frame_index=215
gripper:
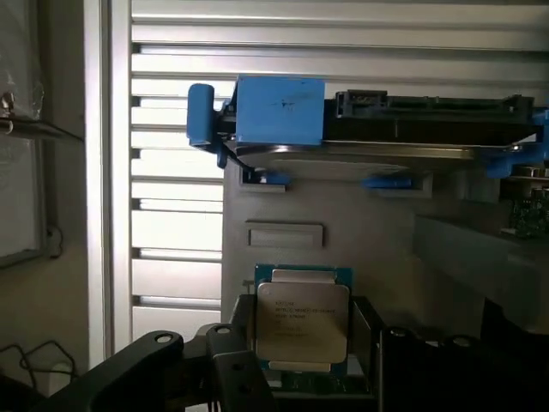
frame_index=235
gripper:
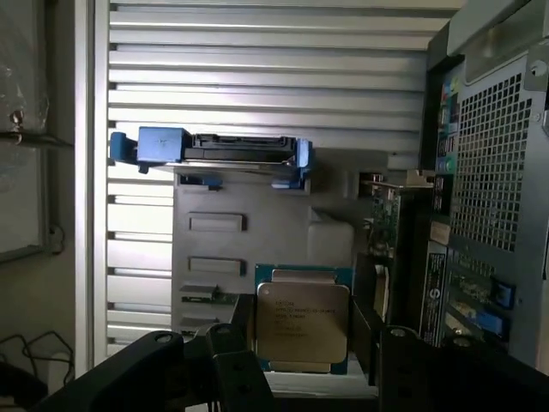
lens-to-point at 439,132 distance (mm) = 314
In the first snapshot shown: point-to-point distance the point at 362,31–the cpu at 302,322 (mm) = 216
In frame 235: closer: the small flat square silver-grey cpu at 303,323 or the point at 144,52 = small flat square silver-grey cpu at 303,323
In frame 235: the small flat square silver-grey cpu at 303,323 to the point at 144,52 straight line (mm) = 333
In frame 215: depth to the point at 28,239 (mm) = 1040
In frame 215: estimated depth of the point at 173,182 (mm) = 266
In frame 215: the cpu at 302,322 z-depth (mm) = 139
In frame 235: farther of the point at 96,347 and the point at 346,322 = point at 96,347
